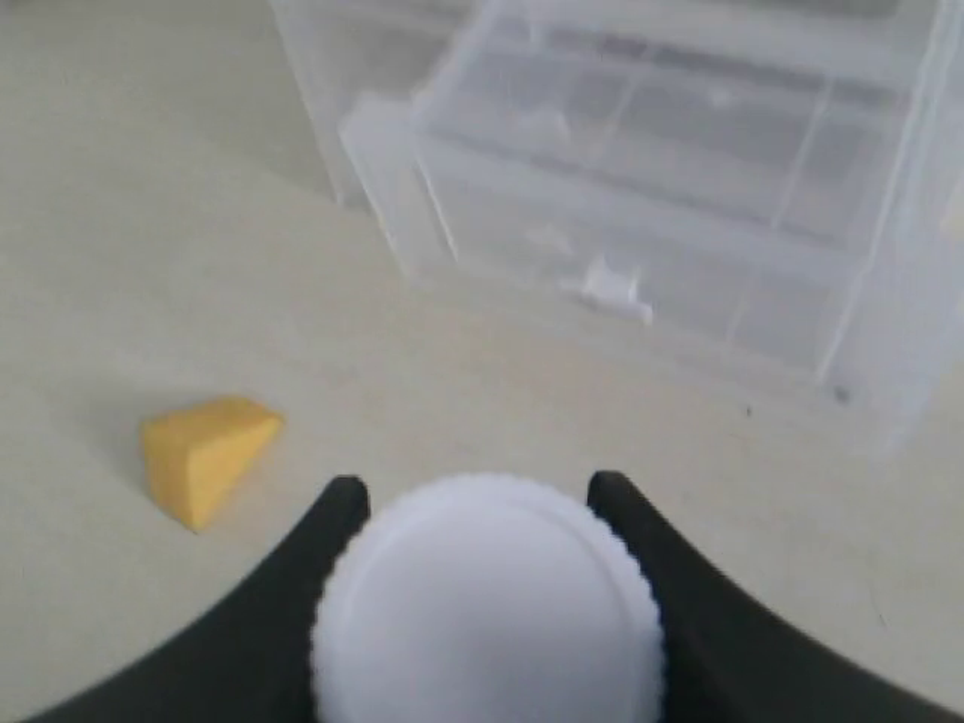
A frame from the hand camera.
**Question:** Give me the width of the yellow sponge, please.
**Answer:** 0.053 m

**Question:** Which of the bottle and the yellow sponge is the camera farther from?
**Answer:** the yellow sponge

